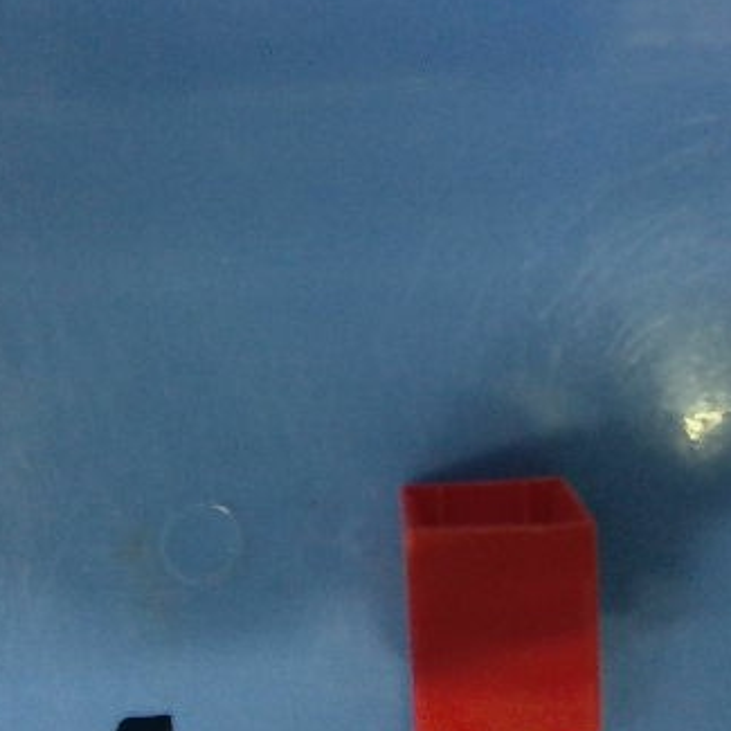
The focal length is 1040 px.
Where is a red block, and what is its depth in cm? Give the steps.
Pixel: (502, 574)
Endpoints: (413, 658), (597, 648)
Apparent size = sqrt((597 - 413)**2 + (658 - 648)**2) = 184 px
True size ~ 3.0 cm
Depth = focal length * true size / apparent size = 1040 * 3.0 / 184 = 17.0 cm
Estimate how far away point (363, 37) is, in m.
0.19
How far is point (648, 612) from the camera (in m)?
0.20
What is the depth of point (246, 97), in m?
0.19
